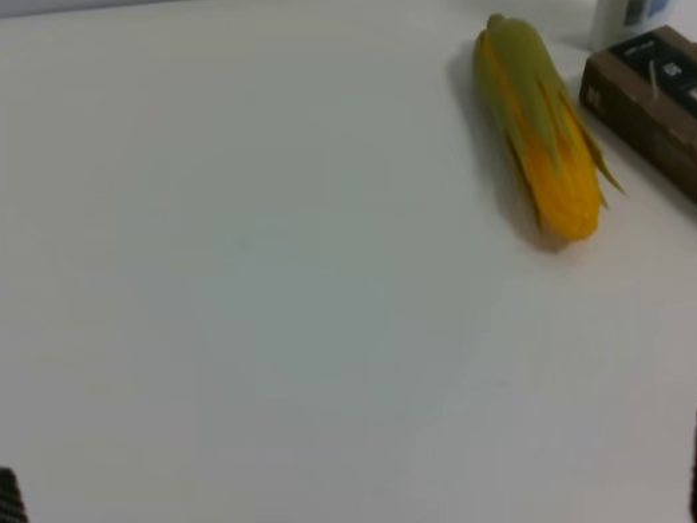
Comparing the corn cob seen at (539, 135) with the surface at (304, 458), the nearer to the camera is the surface at (304, 458).
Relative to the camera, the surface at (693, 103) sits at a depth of 21 in.
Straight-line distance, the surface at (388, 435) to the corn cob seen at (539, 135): 8 in.
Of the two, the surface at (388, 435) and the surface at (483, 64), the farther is the surface at (483, 64).
